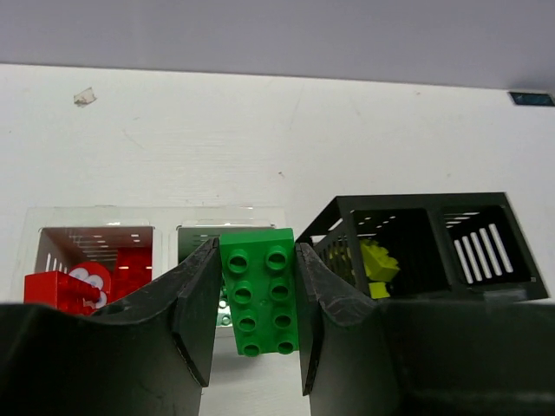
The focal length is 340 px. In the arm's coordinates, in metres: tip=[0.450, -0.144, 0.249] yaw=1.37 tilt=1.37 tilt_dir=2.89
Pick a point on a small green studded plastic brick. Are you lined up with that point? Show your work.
Small green studded plastic brick: pixel (258, 257)
Spot straight below the gripper: (258, 249)
Offset right in the image ≈ -0.001 m
Offset up in the image ≈ -0.005 m
Image right, in the arm's axes = (cos(yaw), sin(yaw)) = (cos(1.37), sin(1.37)) = (0.199, 0.980)
Image up, in the arm's axes = (-sin(yaw), cos(yaw)) = (-0.980, 0.199)
Move = offset right × image right + offset up × image up = -0.001 × (0.199, 0.980) + (-0.005) × (-0.980, 0.199) = (0.005, -0.002) m
Target = tip + move = (0.450, -0.144) + (0.005, -0.002) = (0.455, -0.146) m
Length of the move = √(0.005² + (-0.002)²) = 0.005 m
Lined up (within 0.02 m)? 0.005 < 0.02, so yes
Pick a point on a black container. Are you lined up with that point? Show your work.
Black container: pixel (473, 233)
Spot straight below the gripper: (258, 249)
Offset right in the image ≈ 0.266 m
Offset up in the image ≈ 0.095 m
Image right, in the arm's axes = (cos(yaw), sin(yaw)) = (cos(1.37), sin(1.37)) = (0.199, 0.980)
Image up, in the arm's axes = (-sin(yaw), cos(yaw)) = (-0.980, 0.199)
Move = offset right × image right + offset up × image up = 0.266 × (0.199, 0.980) + 0.095 × (-0.980, 0.199) = (-0.040, 0.280) m
Target = tip + move = (0.450, -0.144) + (-0.040, 0.280) = (0.410, 0.136) m
Length of the move = √((-0.040)² + 0.280²) = 0.283 m
Lined up (within 0.02 m)? 0.283 ≥ 0.02, so no
